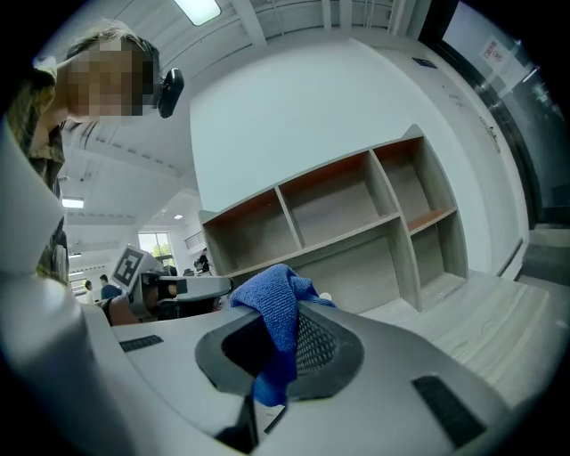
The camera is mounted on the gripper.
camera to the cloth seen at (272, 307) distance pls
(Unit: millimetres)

The depth is 81 millimetres.

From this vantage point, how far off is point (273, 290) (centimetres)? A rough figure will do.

Maybe 9 centimetres.

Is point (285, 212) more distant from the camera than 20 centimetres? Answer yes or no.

Yes.

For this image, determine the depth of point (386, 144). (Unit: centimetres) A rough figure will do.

32 centimetres.

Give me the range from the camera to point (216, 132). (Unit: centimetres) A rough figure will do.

Estimated at 61 centimetres.

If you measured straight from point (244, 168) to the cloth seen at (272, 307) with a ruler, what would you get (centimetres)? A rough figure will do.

Approximately 61 centimetres.

